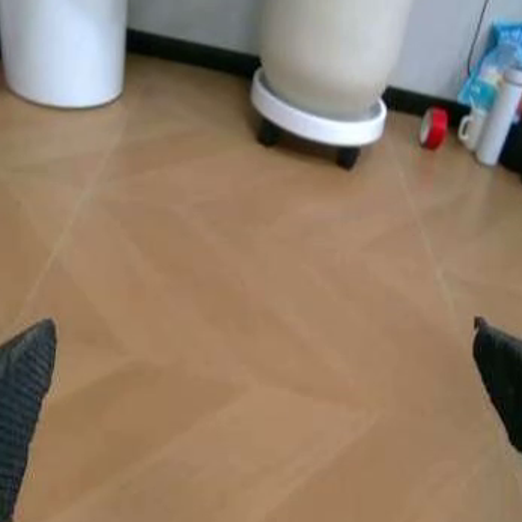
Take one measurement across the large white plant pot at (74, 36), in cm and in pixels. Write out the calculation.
Actual size ≈ 32.6 cm
Opposite edges: (2, 36), (124, 36)
Size in the image = 124 - 2 = 122 px
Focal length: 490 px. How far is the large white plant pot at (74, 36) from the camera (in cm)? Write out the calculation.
Depth = focal length × actual size / size in the image = 490 × 32.6 / 122 = 130.9 cm
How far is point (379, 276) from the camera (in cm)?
105.6
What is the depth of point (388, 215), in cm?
123.9
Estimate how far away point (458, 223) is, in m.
1.260
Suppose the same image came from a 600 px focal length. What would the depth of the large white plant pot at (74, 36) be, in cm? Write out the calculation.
Depth = focal length × actual size / size in the image = 600 × 32.6 / 122 = 160.3 cm
